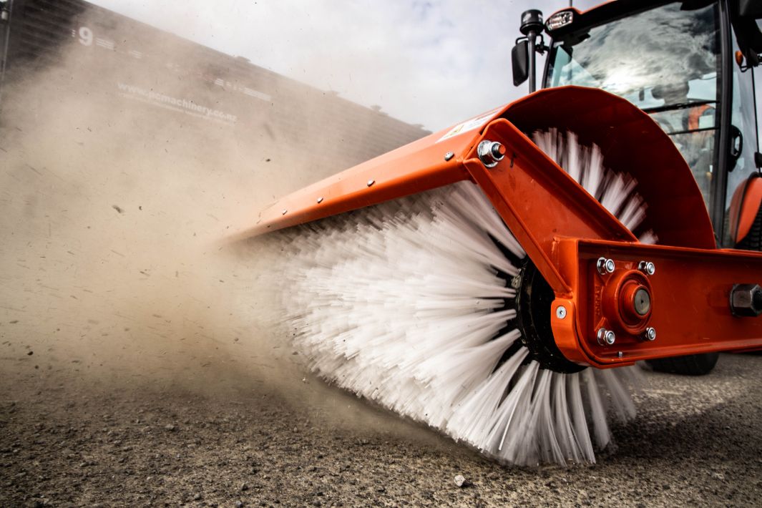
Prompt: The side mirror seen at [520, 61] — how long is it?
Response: 0.27 m

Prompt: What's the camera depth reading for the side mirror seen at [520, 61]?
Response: 4.02 m

